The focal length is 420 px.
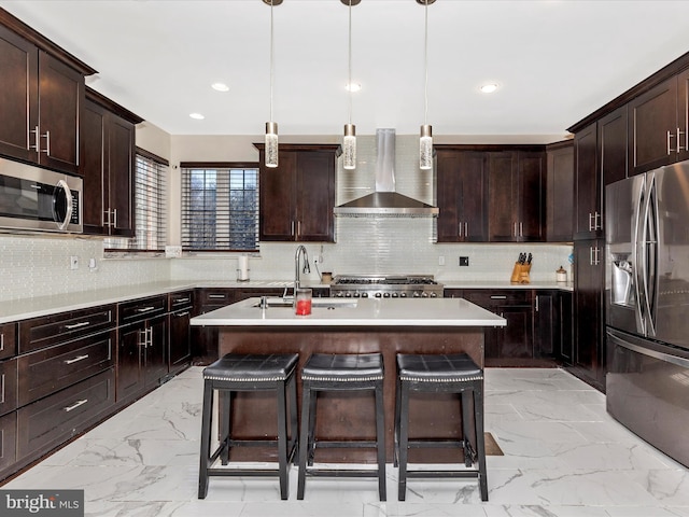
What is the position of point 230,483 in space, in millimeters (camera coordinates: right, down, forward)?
(-627, 1239, 2293)

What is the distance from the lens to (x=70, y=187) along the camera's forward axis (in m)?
2.90

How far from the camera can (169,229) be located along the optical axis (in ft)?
16.8

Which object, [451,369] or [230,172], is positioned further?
[230,172]

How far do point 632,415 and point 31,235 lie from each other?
4287 millimetres

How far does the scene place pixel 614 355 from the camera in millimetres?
3113

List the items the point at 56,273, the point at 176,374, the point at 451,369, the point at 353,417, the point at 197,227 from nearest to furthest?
the point at 451,369 → the point at 353,417 → the point at 56,273 → the point at 176,374 → the point at 197,227

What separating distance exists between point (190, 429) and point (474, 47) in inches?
132

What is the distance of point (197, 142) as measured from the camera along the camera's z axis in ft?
16.9

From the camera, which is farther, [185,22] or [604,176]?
[604,176]

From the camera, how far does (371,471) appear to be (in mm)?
2098

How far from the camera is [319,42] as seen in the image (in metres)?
2.79

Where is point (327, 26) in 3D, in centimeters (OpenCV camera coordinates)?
(-10, -145, 259)

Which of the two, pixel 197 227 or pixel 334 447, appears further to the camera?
pixel 197 227

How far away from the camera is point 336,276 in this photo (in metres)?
4.95

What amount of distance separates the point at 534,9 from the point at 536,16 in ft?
0.29

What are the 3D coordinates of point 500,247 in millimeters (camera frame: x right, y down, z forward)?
(1898, -138, 5070)

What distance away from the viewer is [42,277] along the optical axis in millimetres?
3199

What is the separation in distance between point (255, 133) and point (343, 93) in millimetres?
1681

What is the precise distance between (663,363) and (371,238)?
312 cm

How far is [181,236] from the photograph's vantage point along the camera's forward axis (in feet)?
16.9

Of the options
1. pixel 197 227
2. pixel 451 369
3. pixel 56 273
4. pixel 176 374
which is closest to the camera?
pixel 451 369

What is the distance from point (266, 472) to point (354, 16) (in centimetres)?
258
